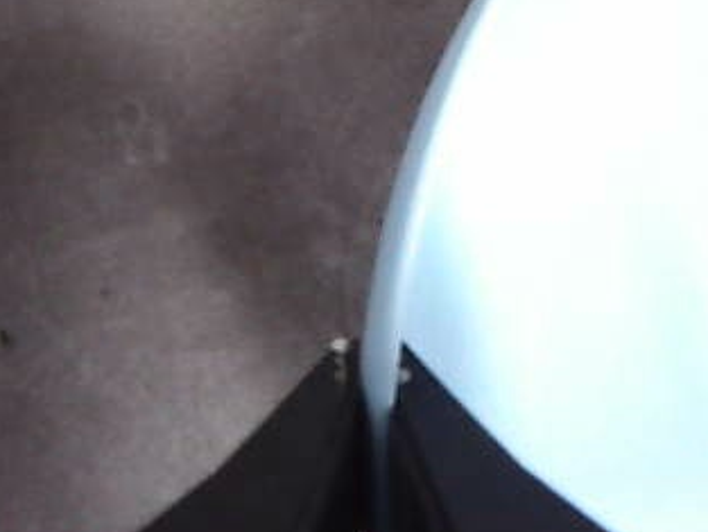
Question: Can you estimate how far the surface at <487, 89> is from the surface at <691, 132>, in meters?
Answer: approximately 0.044 meters

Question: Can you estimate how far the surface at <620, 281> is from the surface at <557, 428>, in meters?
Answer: approximately 0.025 meters

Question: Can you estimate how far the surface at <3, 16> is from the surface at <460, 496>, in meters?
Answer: approximately 0.266 meters

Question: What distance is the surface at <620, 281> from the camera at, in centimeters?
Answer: approximately 16.5 centimeters

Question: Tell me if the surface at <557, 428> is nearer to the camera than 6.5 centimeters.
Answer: no

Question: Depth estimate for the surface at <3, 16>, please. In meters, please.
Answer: approximately 0.311 meters

